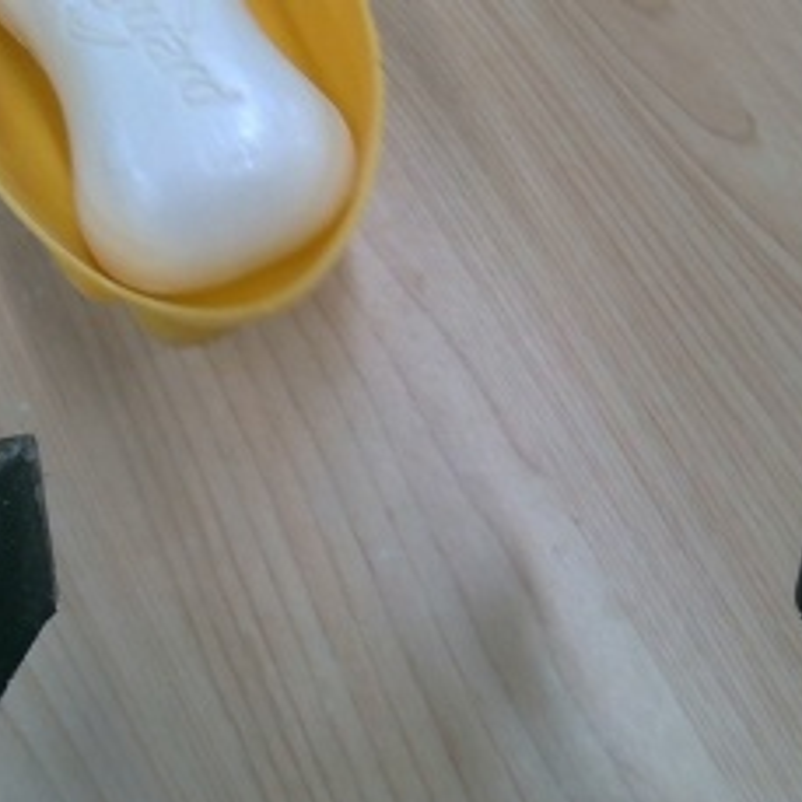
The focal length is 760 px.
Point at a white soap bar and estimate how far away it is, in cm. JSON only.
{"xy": [211, 148], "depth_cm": 12.6}
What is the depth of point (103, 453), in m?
0.169
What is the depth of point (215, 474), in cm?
16.9
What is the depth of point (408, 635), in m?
0.161
